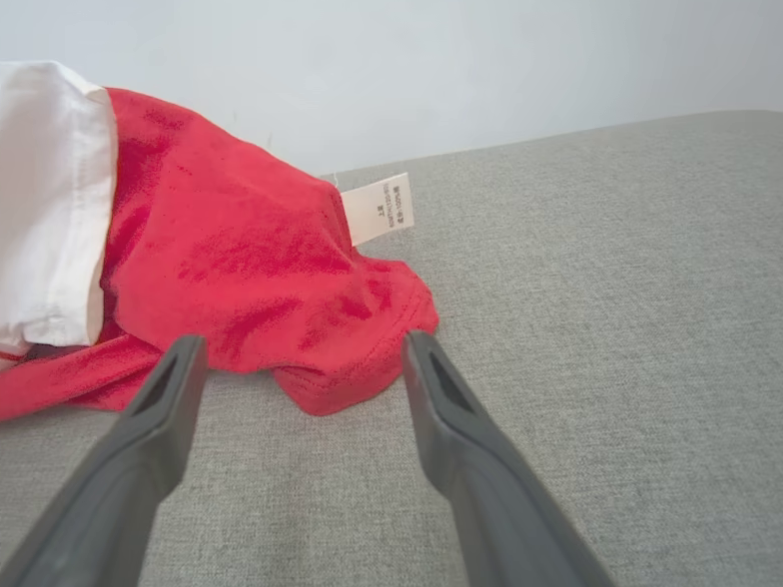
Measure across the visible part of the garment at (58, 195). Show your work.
True span ~ 14.6 cm
Edges: (58, 65), (59, 403)
Apparent span = sqrt((59 - 58)**2 + (403 - 65)**2) = 338 px
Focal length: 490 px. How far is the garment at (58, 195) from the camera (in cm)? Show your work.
Distance from the camera = focal length * true span / apparent span = 490 * 14.6 / 338 = 21.2 cm
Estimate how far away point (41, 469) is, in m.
0.205
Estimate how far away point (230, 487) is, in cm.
18.2
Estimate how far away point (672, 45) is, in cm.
49.2
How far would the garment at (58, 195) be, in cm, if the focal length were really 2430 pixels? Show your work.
Distance from the camera = focal length * true span / apparent span = 2430 * 14.6 / 338 = 105.0 cm
